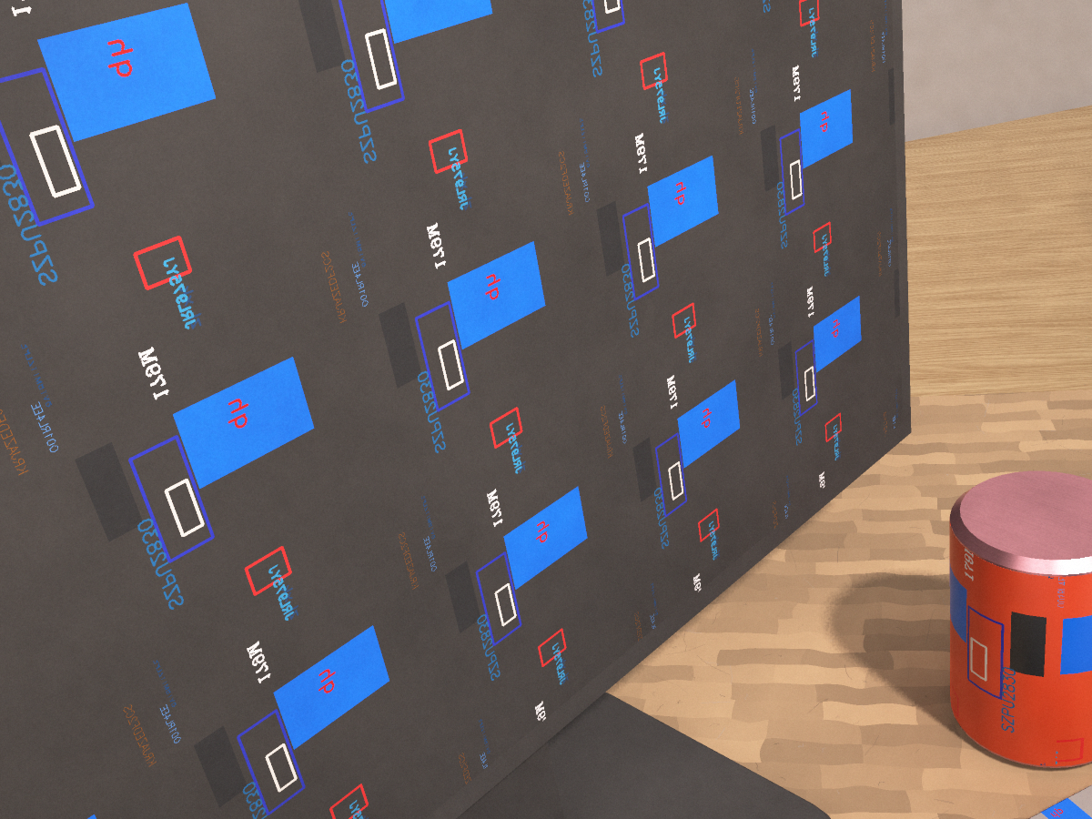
Question: Of the spot at pixel (918, 307) and the spot at pixel (860, 404), which lies nearer to the camera?
Answer: The spot at pixel (860, 404)

Question: In three-dimensional space, how far apart are the spot at pixel (979, 540) and the spot at pixel (918, 307)?
Answer: 82.2 inches

Question: How far would I have to move to get from the spot at pixel (860, 404) to the spot at pixel (591, 813) in a straight line?
Answer: 9.0 inches

Question: What depth does the camera see the spot at pixel (117, 350) at?
Answer: 10.9 inches

